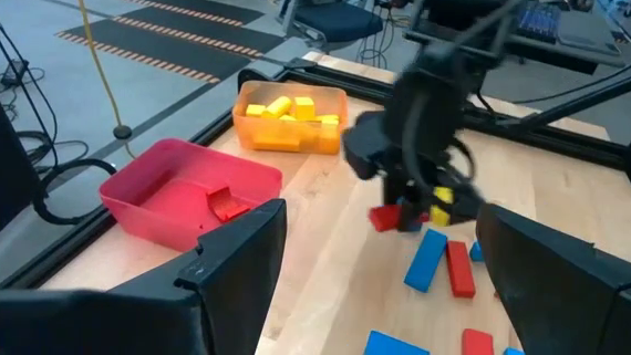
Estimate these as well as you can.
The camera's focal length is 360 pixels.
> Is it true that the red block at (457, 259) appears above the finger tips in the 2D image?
No
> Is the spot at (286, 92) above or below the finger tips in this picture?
Above
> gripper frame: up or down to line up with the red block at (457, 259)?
Down
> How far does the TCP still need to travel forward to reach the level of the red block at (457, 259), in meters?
0.289m
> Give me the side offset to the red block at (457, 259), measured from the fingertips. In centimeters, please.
Right: 12.4cm
